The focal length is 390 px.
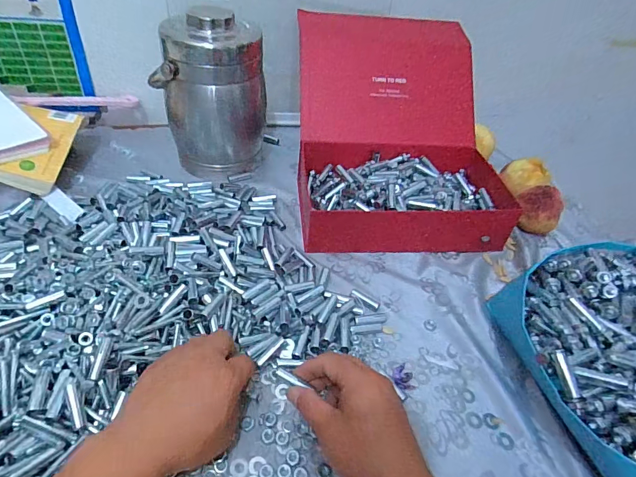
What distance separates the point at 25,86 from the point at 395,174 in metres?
0.676

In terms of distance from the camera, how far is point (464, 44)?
0.712 m

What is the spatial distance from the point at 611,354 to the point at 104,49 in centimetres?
85.2

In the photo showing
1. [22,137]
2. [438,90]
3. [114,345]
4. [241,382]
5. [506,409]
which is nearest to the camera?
[241,382]

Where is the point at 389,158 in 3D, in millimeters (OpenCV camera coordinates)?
(118, -134, 666)

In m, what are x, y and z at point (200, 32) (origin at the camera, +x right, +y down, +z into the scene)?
(-0.167, -0.290, 0.555)

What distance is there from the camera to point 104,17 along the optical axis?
2.177 feet

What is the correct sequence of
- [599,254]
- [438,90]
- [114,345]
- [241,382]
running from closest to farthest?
1. [241,382]
2. [114,345]
3. [599,254]
4. [438,90]

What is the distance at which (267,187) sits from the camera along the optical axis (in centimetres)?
66.4

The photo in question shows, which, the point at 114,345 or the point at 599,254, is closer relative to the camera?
the point at 114,345

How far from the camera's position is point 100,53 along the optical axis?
696 millimetres

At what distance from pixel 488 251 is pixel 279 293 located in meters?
0.325

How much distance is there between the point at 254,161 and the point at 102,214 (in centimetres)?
27.2

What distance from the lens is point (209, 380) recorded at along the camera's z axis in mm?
317

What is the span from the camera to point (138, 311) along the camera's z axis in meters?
0.406

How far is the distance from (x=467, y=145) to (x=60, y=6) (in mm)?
703

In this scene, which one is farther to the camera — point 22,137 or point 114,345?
point 22,137

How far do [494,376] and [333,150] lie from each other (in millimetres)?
402

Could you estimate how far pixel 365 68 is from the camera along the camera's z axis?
670 mm

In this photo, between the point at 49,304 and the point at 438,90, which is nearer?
the point at 49,304

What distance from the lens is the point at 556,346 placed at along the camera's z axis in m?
0.392

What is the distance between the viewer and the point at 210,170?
67.9 cm

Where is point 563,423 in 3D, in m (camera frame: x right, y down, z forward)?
(0.241, 0.182, 0.394)
